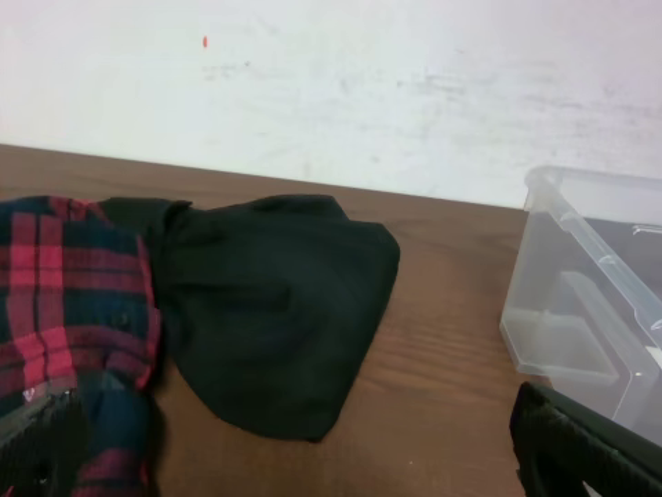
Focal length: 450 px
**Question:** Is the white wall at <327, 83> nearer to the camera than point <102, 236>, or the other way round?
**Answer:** Point <102, 236>.

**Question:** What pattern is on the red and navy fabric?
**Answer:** Plaid

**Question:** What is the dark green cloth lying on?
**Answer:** The dark green cloth is lying on a brown wooden surface.

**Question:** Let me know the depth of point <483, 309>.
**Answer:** 42.3cm.

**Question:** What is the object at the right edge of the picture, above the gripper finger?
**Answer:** A clear plastic container

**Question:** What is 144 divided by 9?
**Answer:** 16

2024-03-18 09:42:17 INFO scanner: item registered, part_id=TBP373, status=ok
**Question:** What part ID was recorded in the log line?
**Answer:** The part ID recorded in the log line is TBP373.

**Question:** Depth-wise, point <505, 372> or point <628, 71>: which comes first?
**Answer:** Point <505, 372>.

